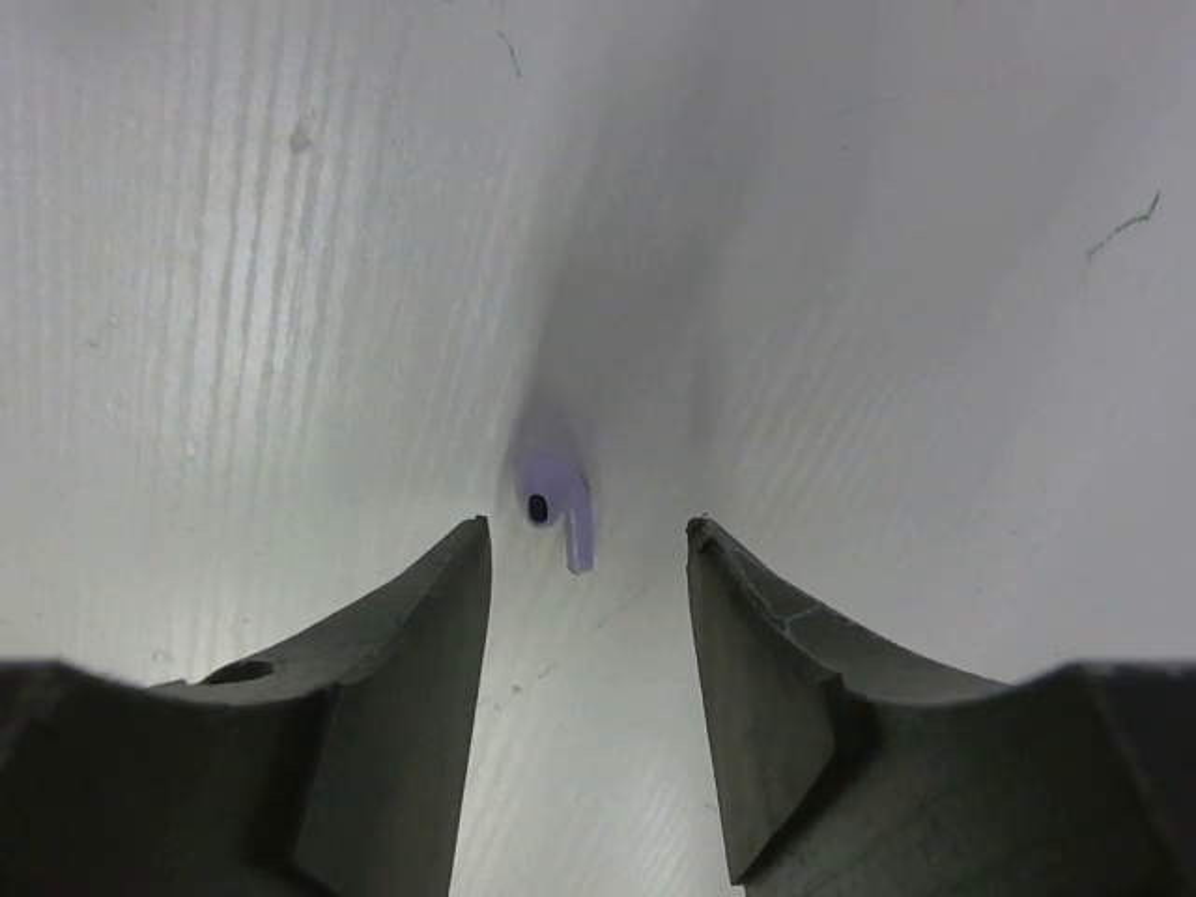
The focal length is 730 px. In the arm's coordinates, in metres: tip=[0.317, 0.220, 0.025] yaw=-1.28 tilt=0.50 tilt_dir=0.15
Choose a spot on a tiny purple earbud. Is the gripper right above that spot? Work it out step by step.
Tiny purple earbud: pixel (550, 484)
Going straight down, the gripper lands at: (584, 502)
Gap right in the image ≈ -0.007 m
Gap up in the image ≈ 0.004 m
Image right, in the arm's axes = (cos(yaw), sin(yaw)) = (cos(-1.28), sin(-1.28)) = (0.287, -0.958)
Image up, in the arm's axes = (-sin(yaw), cos(yaw)) = (0.958, 0.287)
Move = gap right × image right + gap up × image up = -0.007 × (0.287, -0.958) + 0.004 × (0.958, 0.287) = (0.002, 0.008) m
Target = tip + move = (0.317, 0.220) + (0.002, 0.008) = (0.319, 0.228) m
Length of the move = √(0.002² + 0.008²) = 0.008 m
Lined up (within 0.02 m)? 0.008 < 0.02, so yes
